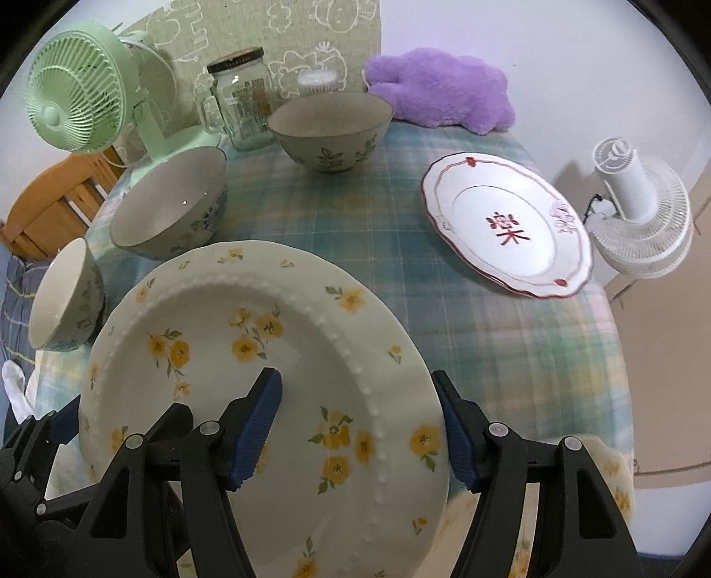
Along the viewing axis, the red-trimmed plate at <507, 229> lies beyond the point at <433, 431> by 14.1 cm.
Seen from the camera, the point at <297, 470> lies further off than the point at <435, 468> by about 3.0 cm.
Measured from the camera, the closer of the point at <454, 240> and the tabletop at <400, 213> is the point at <454, 240>.
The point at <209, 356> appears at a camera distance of 13.2 cm.
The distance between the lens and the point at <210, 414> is 12.4 cm.
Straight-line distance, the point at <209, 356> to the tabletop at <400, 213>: 20.2 cm.
